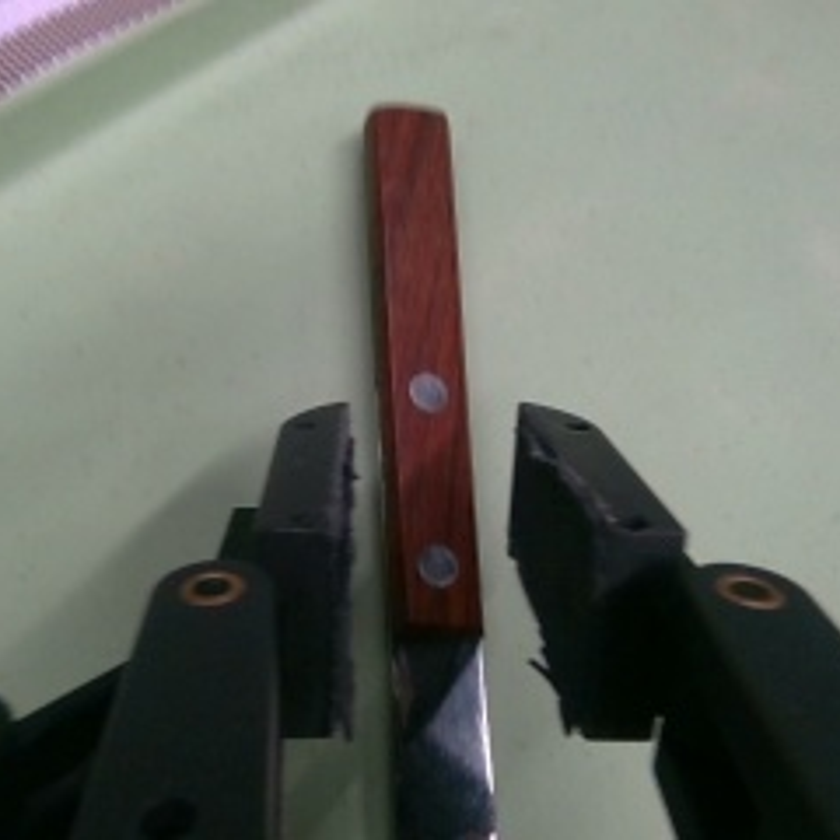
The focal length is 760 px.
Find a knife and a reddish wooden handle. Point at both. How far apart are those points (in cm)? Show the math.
Knife: at (442, 743), depth ≈ 8.7 cm
Reddish wooden handle: at (411, 183), depth ≈ 12.7 cm
Difference across the image ≈ 7.7 cm
Depth difference = 12.7 − 8.7 = 4.0 cm
Total distance = √(difference across the image² + depth difference²) = √(7.7² + 4.0²) = 8.7 cm
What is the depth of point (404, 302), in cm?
11.2
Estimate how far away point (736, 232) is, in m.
0.156
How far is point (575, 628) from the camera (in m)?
0.076
